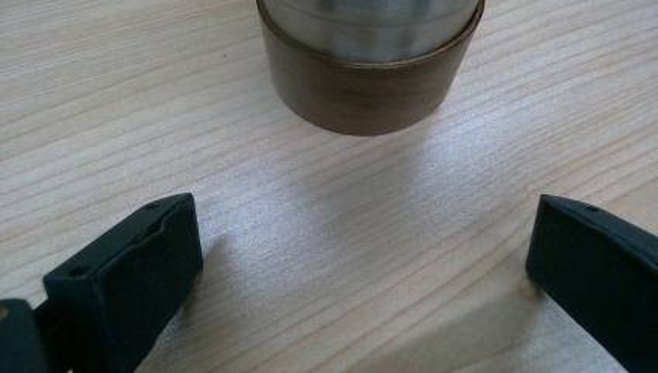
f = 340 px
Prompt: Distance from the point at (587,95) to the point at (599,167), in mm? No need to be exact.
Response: 31

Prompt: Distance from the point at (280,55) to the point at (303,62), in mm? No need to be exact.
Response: 10

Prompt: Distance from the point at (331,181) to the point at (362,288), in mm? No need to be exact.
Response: 35

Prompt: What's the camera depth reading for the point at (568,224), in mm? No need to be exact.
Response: 72

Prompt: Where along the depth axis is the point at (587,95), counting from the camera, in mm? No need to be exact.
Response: 125

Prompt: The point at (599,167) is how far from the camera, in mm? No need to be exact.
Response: 112

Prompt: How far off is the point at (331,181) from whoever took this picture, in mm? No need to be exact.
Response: 109

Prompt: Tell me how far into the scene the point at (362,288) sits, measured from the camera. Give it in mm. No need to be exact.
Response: 95

